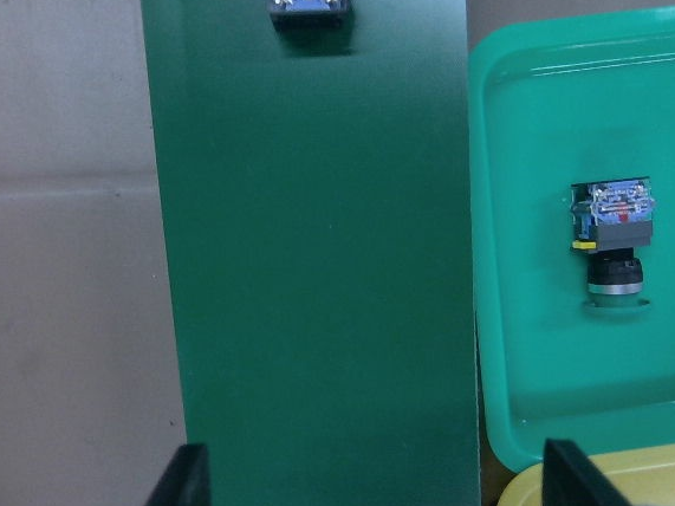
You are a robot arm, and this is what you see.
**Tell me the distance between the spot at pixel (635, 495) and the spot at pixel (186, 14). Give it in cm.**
39.2 cm

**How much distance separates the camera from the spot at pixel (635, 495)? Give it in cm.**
35.8 cm

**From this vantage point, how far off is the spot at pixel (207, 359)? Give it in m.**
0.267 m

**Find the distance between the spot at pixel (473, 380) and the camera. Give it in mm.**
274 mm

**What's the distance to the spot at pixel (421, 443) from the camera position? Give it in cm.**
27.8 cm

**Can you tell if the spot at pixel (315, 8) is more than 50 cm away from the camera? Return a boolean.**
false

